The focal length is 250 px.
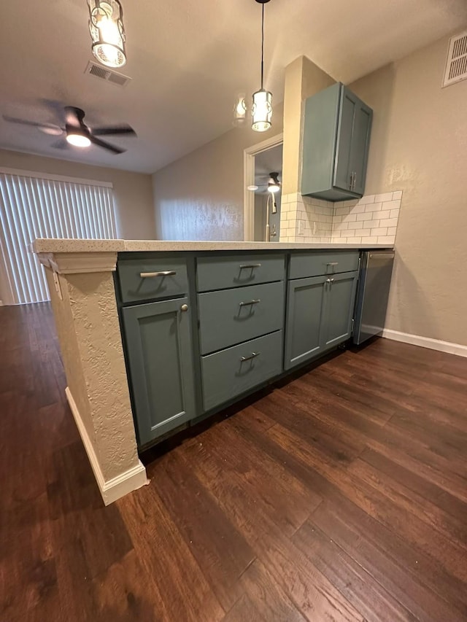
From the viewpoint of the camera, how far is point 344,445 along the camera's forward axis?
117 centimetres

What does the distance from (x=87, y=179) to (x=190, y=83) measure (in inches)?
124

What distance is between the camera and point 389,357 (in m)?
2.06

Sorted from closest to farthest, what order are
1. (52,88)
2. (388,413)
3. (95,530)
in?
(95,530), (388,413), (52,88)

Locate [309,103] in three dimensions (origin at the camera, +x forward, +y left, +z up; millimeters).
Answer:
(2076, -627, 1721)

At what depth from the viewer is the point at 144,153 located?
409 cm

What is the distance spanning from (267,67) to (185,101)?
987 mm

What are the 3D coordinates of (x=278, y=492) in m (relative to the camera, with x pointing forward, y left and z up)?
(0.95, -0.17, -0.69)

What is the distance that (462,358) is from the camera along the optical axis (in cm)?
206

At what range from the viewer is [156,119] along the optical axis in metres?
3.06

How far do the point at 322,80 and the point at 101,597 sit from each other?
3.39 m

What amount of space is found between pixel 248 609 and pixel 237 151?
3857 mm

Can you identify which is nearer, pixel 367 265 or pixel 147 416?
pixel 147 416

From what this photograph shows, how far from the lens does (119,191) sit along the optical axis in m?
4.99

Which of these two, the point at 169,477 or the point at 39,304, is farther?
the point at 39,304

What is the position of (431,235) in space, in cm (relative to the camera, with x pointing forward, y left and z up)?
(212, -168, 65)

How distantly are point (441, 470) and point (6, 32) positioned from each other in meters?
3.74

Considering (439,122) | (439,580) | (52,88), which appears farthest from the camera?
(52,88)

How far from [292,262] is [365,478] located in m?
1.08

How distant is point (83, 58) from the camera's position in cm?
208

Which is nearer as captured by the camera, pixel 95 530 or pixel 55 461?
pixel 95 530

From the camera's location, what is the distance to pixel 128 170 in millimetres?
4965

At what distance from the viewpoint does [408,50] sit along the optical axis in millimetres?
1986
